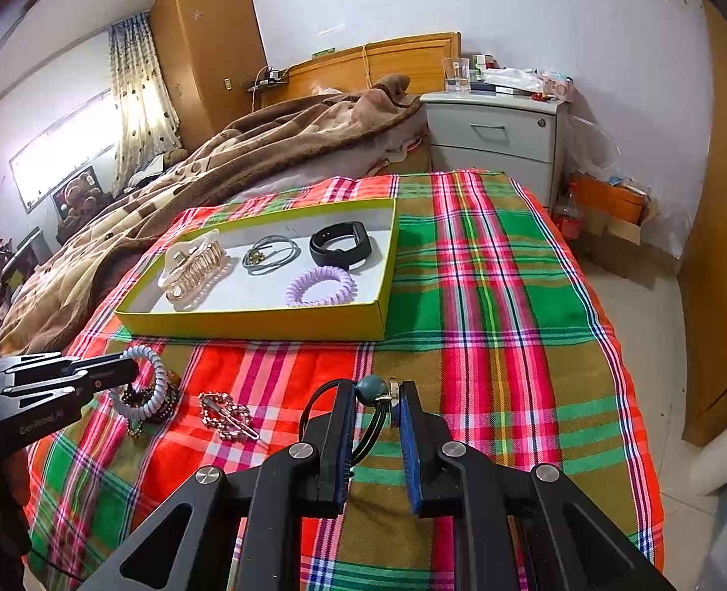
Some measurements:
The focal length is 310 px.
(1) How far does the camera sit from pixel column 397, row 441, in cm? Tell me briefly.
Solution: 14.7 centimeters or so.
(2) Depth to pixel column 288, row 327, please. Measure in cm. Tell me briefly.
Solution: Around 20.2 centimeters.
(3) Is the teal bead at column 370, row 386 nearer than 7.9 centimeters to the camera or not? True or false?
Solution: False.
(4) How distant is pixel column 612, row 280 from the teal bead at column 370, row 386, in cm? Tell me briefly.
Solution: Just about 116.3 centimeters.
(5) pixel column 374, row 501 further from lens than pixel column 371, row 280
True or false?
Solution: False.
